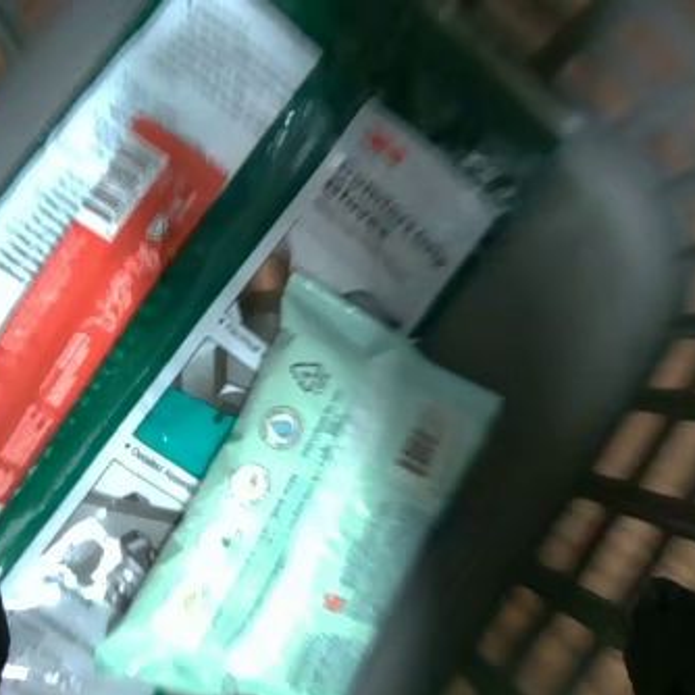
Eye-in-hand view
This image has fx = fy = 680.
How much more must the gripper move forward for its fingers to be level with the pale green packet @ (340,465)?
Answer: 111 mm or so.
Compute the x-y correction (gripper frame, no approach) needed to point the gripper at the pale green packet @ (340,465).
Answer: The gripper should go 10 mm right and 49 mm down.
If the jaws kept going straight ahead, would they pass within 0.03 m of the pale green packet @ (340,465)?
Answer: no
